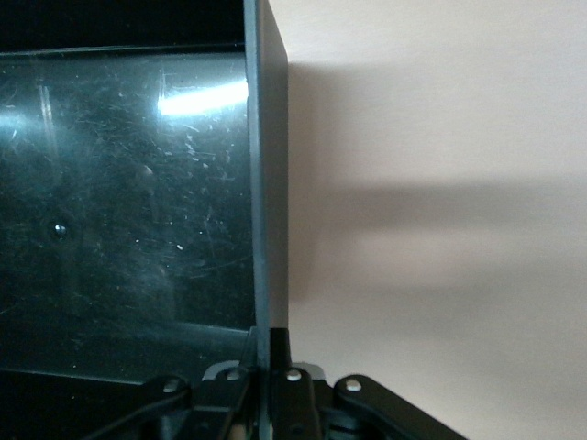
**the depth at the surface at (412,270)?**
That's 238 mm.

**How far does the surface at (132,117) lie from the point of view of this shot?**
Maybe 206 mm.

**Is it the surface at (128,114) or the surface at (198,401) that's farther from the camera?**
The surface at (128,114) is deeper.

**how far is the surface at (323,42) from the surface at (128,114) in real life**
Somewhere around 124 mm.

